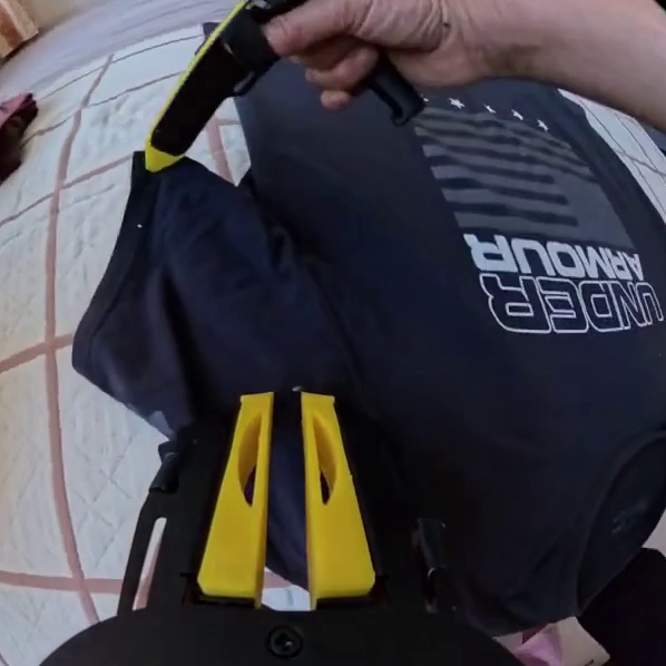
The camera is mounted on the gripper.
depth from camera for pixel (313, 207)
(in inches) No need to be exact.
9 in
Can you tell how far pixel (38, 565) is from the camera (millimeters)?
123 mm
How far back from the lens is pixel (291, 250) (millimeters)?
223 mm
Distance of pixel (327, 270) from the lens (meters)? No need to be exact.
0.22 m
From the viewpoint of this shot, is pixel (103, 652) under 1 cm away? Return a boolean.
false
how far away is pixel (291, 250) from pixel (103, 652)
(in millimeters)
229 mm
